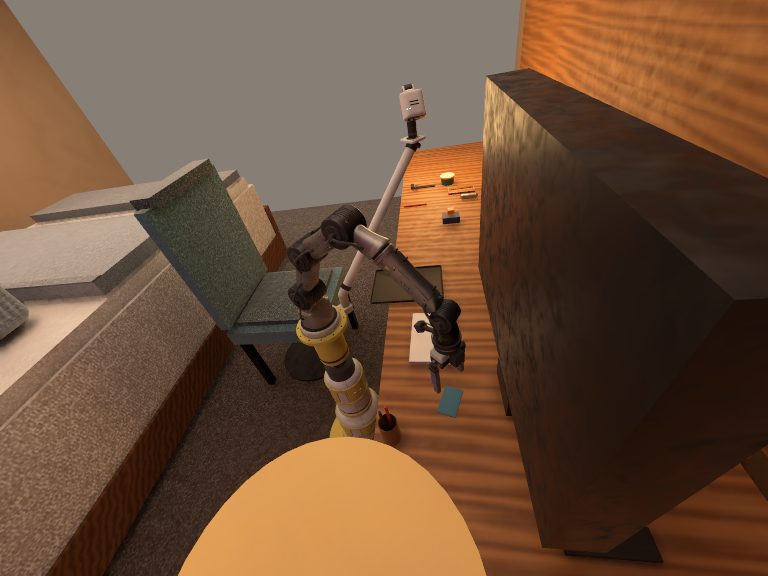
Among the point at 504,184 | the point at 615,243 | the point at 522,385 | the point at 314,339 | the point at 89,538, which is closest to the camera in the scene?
the point at 615,243

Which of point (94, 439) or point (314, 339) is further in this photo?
point (94, 439)

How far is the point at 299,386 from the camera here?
6.296 feet

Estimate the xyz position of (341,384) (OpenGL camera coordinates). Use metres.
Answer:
(-0.163, -0.371, -1.179)

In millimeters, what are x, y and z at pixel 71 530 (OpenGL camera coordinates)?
(-1247, -968, -1225)

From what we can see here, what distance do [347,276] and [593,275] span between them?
2.769 feet

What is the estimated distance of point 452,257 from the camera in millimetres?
1416

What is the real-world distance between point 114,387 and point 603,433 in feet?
6.127

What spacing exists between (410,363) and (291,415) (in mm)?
1102

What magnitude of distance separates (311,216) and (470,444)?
3.422m

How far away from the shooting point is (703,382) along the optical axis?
19.8 centimetres

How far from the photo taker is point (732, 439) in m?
0.240

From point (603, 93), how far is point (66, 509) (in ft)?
8.585

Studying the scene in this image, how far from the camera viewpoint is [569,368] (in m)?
0.363

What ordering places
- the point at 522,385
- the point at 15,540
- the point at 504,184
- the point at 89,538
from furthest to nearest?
1. the point at 89,538
2. the point at 15,540
3. the point at 504,184
4. the point at 522,385

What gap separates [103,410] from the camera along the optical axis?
136.7 centimetres

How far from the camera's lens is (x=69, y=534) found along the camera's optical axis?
1218 millimetres

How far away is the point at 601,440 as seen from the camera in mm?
298

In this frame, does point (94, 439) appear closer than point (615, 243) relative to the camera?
No

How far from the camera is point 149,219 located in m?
1.188

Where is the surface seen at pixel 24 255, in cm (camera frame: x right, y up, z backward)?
(-208.7, 18.9, -178.2)

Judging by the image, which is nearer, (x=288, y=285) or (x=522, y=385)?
(x=522, y=385)

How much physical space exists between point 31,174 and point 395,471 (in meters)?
4.710
